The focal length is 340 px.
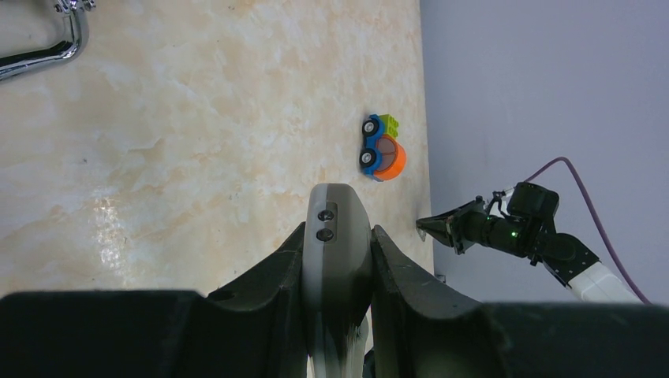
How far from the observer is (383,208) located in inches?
22.61

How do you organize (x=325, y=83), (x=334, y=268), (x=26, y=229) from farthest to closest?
(x=325, y=83) → (x=26, y=229) → (x=334, y=268)

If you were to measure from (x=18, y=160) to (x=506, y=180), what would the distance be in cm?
79.9

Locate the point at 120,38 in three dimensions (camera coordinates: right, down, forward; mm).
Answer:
(-150, -103, 230)

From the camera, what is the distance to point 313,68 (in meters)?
0.419

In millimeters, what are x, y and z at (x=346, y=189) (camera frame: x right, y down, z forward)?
(2, 0, 116)

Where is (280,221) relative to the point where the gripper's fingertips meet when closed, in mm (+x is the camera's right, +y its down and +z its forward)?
(-63, 15, 213)

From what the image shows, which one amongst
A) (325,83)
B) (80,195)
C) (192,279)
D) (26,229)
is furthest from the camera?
(325,83)

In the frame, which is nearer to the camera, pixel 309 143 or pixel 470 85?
pixel 309 143

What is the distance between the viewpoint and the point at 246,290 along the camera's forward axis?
0.256 feet

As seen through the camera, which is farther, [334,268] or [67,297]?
[334,268]

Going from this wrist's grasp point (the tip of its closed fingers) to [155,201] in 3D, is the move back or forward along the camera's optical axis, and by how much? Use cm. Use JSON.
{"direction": "forward", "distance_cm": 10.0}

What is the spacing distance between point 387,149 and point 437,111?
39.0cm

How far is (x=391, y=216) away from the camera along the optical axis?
1.979 feet

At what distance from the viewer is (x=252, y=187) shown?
330 millimetres

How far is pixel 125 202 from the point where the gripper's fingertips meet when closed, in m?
0.168

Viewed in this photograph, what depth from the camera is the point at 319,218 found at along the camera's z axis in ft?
0.357

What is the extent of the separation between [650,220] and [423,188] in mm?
424

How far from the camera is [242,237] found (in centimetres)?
31.8

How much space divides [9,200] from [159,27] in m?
0.153

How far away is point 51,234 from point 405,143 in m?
0.571

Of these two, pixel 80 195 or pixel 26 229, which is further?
pixel 80 195

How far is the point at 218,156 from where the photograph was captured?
0.297 meters

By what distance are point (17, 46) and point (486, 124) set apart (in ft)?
2.565

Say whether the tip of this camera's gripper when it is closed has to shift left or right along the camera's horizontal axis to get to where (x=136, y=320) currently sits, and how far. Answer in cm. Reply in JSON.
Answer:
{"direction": "left", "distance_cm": 2.0}

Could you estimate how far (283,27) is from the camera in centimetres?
37.2

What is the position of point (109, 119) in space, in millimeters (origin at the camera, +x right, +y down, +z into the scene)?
(-153, -46, 224)
